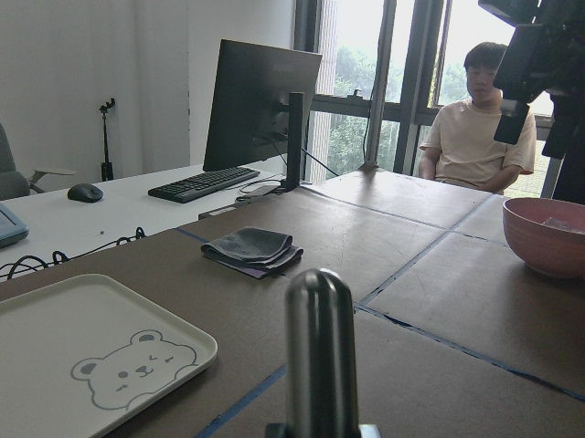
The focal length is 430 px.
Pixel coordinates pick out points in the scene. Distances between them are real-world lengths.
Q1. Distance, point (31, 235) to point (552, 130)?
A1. approximately 105.1cm

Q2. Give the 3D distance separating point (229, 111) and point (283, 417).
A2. approximately 85.5cm

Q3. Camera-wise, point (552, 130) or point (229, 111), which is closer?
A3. point (552, 130)

